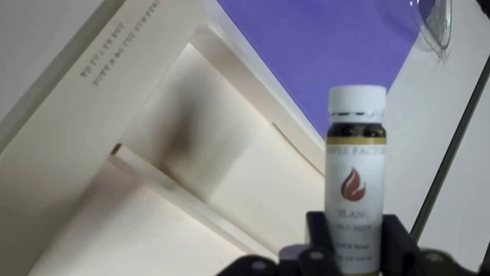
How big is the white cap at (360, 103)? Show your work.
True span ~ 2.1 cm
Endpoints: (328, 103), (384, 103)
Span in pixels = 384 - 328 = 56 px
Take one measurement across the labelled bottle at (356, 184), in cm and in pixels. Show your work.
True span ~ 2.2 cm
Endpoints: (325, 183), (383, 185)
Span in pixels = sqrt((383 - 325)**2 + (185 - 183)**2) = 58 px
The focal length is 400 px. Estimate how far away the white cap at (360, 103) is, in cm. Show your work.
Depth = focal length * true span / span in pixels = 400 * 2.1 / 56 = 15.0 cm
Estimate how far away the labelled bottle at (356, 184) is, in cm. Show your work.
Depth = focal length * true span / span in pixels = 400 * 2.2 / 58 = 15.2 cm
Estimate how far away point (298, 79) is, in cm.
31.3
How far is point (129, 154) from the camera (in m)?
0.20
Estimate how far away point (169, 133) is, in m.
0.24
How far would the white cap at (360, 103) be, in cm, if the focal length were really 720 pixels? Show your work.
Depth = focal length * true span / span in pixels = 720 * 2.1 / 56 = 27.0 cm
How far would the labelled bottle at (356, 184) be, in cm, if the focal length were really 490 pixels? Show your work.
Depth = focal length * true span / span in pixels = 490 * 2.2 / 58 = 18.6 cm
